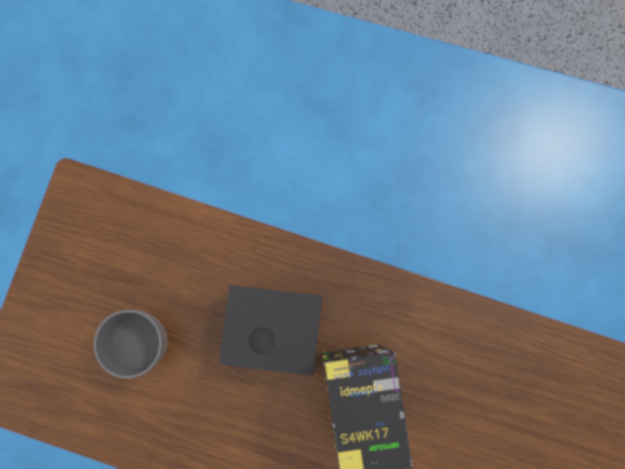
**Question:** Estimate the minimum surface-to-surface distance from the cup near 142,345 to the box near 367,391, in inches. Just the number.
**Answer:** 5

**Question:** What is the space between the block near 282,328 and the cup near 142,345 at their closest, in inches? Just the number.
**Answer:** 2

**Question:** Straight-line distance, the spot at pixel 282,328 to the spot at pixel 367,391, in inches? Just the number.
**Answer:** 4

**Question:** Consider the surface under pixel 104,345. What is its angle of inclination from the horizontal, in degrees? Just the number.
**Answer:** 85

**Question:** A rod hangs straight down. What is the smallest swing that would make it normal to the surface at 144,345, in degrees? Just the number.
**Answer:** 0

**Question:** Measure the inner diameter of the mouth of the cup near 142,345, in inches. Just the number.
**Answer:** 2

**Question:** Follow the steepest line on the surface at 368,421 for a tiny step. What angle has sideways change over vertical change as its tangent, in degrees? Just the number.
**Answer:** 90

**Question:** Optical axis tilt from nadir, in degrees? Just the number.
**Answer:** 6

